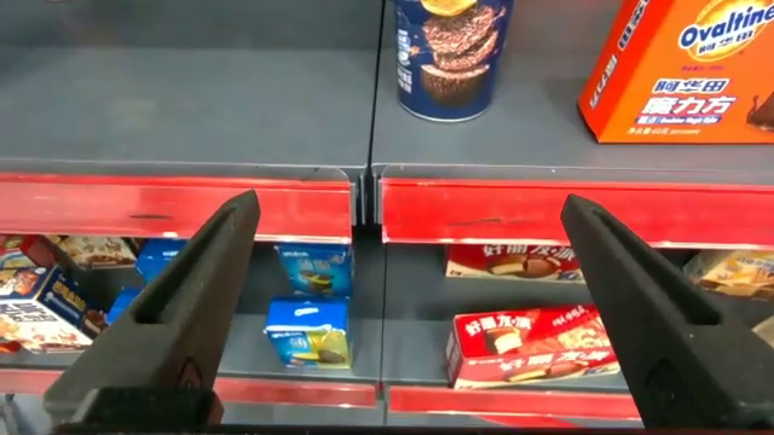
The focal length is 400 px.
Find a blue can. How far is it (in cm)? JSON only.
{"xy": [454, 54], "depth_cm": 23.4}
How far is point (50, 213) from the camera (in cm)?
25.5
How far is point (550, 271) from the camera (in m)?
0.609
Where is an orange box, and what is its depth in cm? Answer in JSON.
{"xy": [677, 73], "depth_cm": 20.5}
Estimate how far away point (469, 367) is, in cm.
47.4
